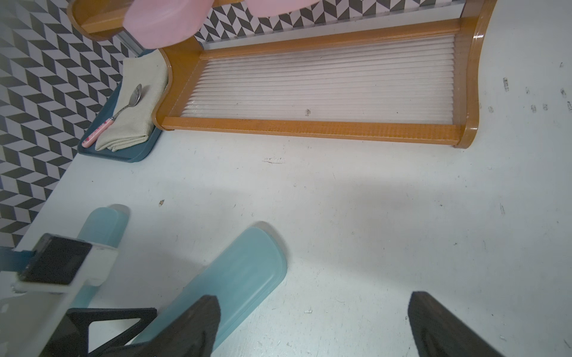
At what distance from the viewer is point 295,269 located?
0.233m

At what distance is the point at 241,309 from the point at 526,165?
0.345 m

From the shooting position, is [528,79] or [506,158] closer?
[506,158]

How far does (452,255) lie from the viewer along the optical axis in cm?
20.0

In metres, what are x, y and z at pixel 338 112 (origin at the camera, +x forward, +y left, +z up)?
(0.290, -0.059, 0.099)

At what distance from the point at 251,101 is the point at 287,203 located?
0.190m

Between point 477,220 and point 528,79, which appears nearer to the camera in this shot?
point 477,220

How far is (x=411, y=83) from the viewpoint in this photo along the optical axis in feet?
0.908

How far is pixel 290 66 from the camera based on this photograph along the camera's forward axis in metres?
0.353

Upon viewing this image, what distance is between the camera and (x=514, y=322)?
171mm

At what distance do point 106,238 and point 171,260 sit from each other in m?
0.134

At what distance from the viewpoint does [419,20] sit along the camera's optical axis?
0.331 m

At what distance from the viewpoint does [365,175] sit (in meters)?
0.252

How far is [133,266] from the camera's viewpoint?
0.947 ft

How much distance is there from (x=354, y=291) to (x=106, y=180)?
0.473 meters

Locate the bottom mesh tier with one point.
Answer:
(324, 84)

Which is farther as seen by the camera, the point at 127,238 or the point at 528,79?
the point at 127,238

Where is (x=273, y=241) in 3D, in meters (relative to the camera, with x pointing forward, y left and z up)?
(0.250, 0.029, -0.066)
